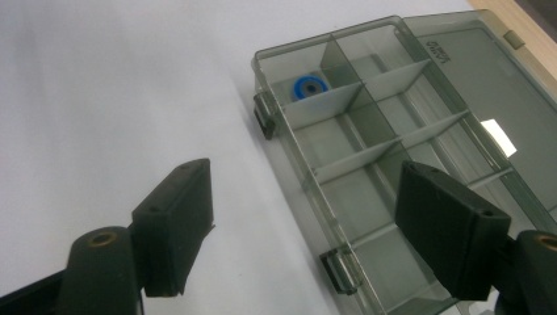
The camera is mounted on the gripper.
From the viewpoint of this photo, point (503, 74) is 26.9 centimetres away.
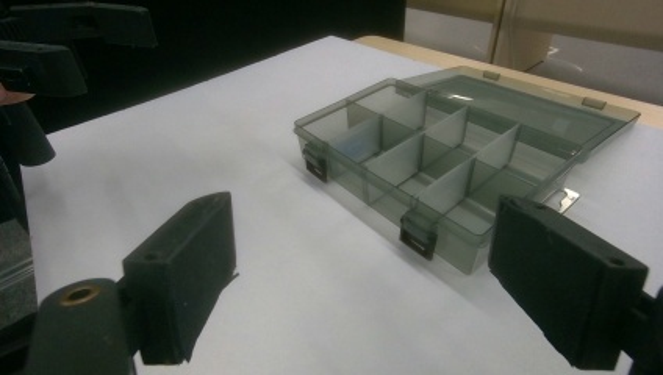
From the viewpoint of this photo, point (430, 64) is 48.4 centimetres away.
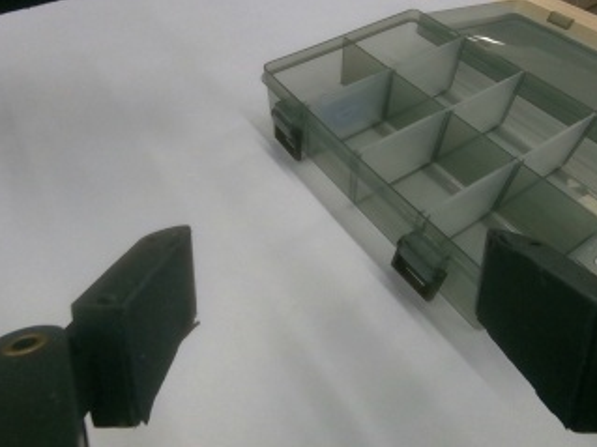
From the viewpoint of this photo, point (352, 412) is 17.0 centimetres away.
